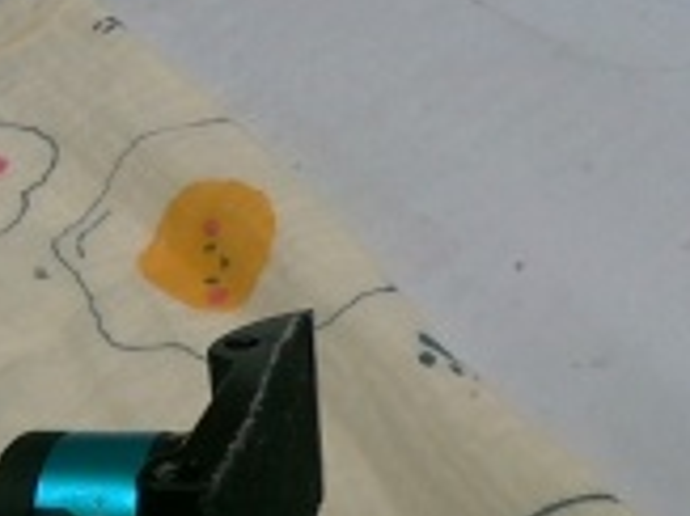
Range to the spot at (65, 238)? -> 0.235 m.
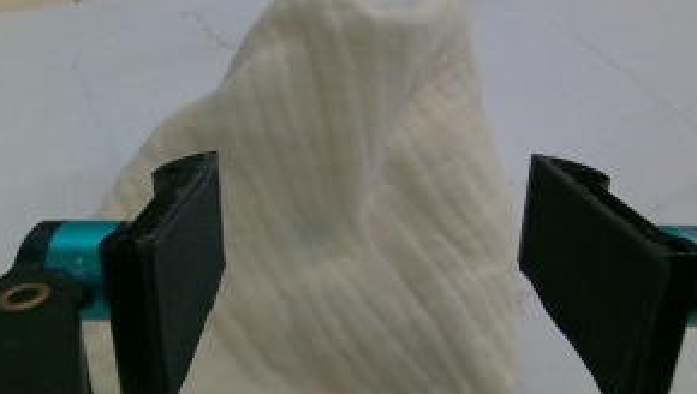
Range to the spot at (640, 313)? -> 0.074 m.
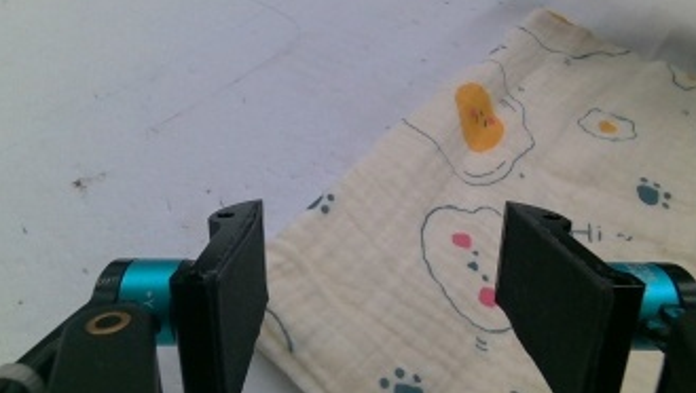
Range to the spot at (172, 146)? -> 0.206 m.
